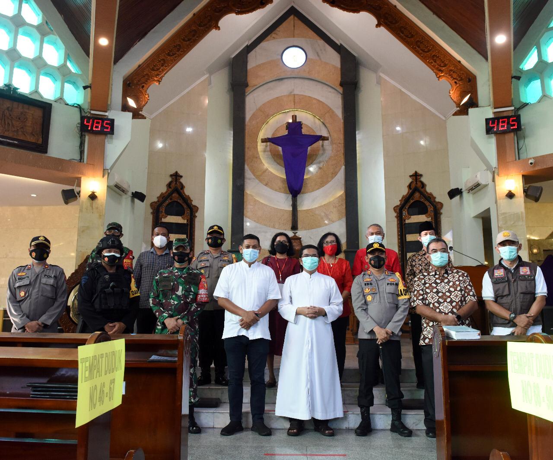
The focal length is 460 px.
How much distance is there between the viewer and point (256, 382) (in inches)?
134

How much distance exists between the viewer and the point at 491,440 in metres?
2.52

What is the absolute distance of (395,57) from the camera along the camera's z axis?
26.0 feet

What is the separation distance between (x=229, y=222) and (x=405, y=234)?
11.0 ft

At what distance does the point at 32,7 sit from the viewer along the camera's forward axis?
258 inches

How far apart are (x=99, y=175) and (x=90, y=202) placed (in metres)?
0.40

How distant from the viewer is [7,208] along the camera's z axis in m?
9.45

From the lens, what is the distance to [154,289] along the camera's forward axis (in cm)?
352

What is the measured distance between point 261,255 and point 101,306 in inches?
213

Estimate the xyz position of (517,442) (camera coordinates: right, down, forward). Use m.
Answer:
(1.34, 1.18, 2.53)

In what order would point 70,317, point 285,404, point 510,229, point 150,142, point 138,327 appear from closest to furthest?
point 285,404
point 138,327
point 70,317
point 510,229
point 150,142

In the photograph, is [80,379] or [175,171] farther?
[175,171]

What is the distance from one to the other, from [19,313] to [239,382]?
6.31 feet

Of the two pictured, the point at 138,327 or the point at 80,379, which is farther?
the point at 138,327

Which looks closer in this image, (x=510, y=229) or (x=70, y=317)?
(x=70, y=317)

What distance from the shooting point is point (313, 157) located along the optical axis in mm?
9234

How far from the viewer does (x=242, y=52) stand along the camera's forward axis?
9352 millimetres

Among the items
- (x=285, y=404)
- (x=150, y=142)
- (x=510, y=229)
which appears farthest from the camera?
(x=150, y=142)

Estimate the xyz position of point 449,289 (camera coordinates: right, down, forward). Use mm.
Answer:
(1304, 448, 3436)

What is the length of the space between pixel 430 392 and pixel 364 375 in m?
0.47

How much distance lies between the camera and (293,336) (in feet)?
11.5

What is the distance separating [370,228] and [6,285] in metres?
7.99

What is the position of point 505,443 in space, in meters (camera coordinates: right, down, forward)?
(1.27, 1.18, 2.52)
